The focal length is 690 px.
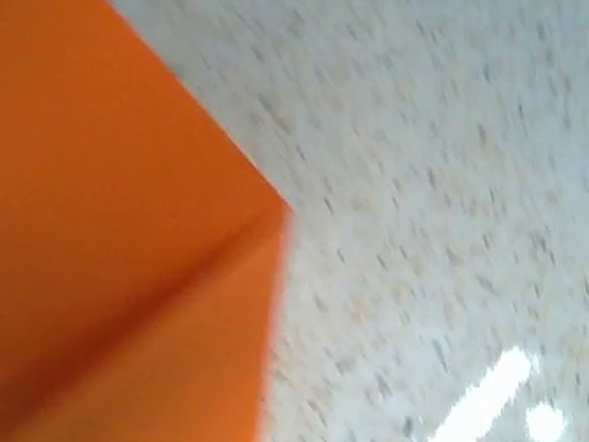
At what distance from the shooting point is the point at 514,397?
0.739ft

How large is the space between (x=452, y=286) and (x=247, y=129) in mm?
84

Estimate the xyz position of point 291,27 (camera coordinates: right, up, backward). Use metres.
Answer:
(-0.001, 0.062, -0.228)

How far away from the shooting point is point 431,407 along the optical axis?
217mm

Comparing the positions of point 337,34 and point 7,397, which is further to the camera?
point 337,34

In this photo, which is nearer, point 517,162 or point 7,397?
point 7,397

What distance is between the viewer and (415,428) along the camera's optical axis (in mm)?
214

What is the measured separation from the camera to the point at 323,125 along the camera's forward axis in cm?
22.5

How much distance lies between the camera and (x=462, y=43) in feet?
0.803

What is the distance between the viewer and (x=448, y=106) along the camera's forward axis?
239 millimetres

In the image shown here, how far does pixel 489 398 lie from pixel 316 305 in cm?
6.7

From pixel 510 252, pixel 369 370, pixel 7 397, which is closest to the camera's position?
pixel 7 397

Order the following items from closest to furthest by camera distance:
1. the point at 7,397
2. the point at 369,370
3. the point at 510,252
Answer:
the point at 7,397 → the point at 369,370 → the point at 510,252

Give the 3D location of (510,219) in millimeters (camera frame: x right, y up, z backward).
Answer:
(74, 0, -237)

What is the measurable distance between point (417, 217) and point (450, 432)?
7.1 cm

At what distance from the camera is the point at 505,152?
9.50 inches

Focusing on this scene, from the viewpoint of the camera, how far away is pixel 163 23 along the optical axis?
217 mm

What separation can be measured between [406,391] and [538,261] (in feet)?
0.220

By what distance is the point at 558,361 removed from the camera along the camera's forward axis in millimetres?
232

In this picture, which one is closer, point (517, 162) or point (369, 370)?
point (369, 370)

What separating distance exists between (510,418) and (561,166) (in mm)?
91

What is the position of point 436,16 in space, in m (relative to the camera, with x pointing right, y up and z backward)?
(0.049, 0.070, -0.244)
